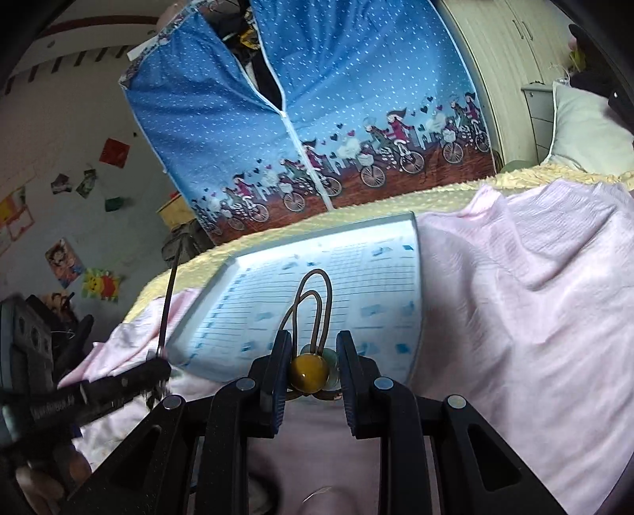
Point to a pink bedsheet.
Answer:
[534, 309]

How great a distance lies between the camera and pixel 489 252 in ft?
0.619

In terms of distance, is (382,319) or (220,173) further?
(220,173)

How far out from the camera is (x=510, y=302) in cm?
14.8

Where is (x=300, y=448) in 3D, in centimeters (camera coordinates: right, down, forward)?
(-1.1, 13.9, 16.1)

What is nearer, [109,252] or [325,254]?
[325,254]

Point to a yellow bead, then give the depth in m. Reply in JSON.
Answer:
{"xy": [308, 372], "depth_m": 0.101}

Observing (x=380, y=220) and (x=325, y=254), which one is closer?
(x=380, y=220)

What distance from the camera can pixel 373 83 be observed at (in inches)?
25.65

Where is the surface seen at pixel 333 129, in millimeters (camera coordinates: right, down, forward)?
(77, -557, 803)

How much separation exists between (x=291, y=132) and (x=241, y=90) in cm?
30.3

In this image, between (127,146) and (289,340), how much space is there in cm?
295.4

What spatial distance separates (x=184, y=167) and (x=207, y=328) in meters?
1.083

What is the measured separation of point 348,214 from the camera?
44.4 centimetres

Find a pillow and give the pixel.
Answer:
[586,131]

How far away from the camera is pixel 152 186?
2078 millimetres

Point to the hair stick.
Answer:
(169, 305)

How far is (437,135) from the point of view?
28.49 inches

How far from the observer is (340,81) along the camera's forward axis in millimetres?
677

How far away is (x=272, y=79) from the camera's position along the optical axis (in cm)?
74.0

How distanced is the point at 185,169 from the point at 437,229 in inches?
49.07
